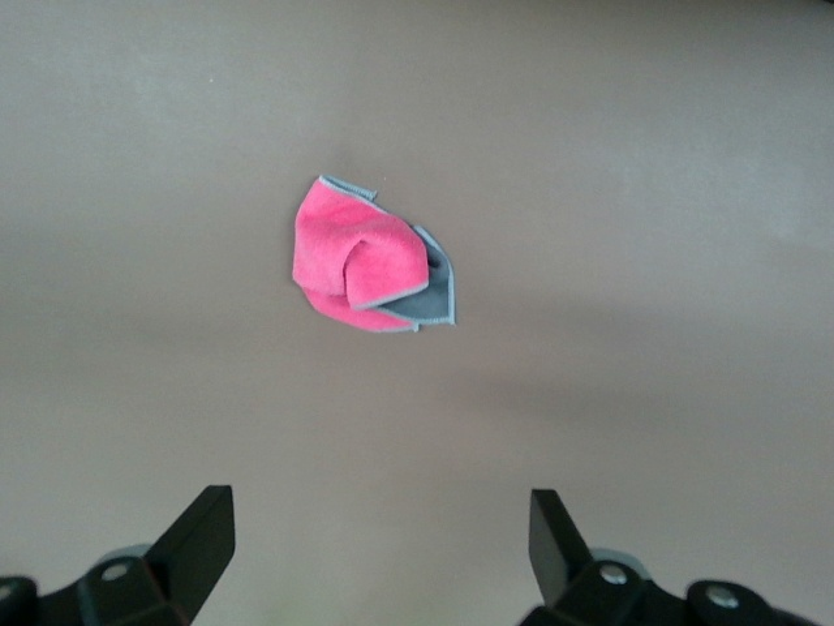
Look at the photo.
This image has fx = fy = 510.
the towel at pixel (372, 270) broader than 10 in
No
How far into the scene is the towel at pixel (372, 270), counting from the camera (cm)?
48.4 cm
